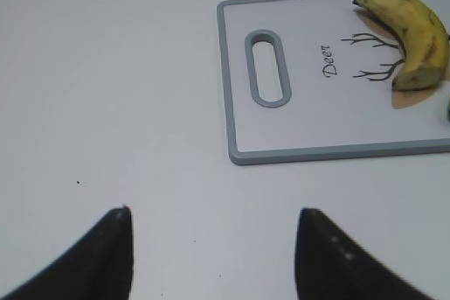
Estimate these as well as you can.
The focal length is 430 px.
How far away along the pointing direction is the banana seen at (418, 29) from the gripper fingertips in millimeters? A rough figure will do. 324 millimeters.
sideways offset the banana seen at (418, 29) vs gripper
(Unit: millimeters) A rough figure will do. Right 203 millimeters.
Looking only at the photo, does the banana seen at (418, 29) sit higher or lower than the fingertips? Higher.
